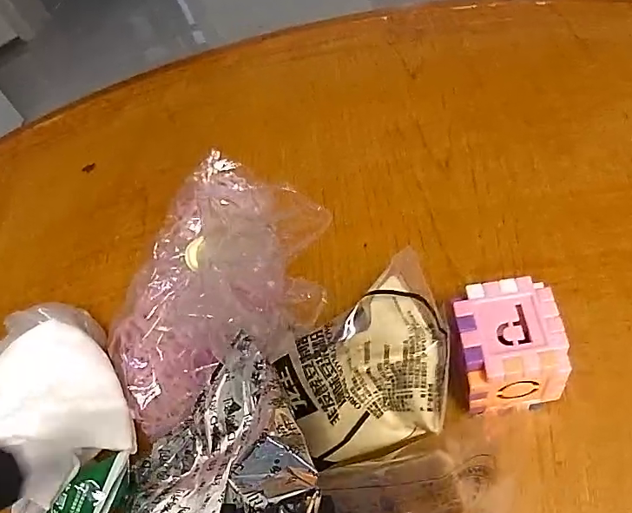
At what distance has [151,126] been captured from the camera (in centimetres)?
39.9

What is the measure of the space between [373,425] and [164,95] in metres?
0.35

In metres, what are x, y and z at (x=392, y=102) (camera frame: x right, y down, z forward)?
(0.049, -0.100, 0.334)

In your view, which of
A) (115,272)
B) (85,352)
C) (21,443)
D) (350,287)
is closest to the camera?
(21,443)

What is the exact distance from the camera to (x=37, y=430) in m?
0.19

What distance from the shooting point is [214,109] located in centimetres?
38.6

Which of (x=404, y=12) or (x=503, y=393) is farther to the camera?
(x=404, y=12)

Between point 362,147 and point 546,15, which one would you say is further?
point 546,15

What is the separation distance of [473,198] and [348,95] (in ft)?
0.42

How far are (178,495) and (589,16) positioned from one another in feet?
1.45

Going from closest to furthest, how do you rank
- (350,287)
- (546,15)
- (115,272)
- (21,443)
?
(21,443) < (350,287) < (115,272) < (546,15)

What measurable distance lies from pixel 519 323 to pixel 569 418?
0.147 ft

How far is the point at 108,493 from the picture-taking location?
186mm

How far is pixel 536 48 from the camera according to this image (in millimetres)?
345

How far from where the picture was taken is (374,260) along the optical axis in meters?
0.26

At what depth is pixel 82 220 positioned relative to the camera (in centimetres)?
35.0

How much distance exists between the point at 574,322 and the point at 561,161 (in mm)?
101

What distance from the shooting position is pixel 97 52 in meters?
1.81

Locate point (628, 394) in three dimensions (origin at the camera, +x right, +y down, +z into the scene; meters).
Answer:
(0.128, 0.048, 0.186)

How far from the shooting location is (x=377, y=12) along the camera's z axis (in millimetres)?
426

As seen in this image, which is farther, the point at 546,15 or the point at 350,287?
the point at 546,15

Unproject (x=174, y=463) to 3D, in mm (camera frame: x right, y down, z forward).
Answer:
(-40, 57, 138)
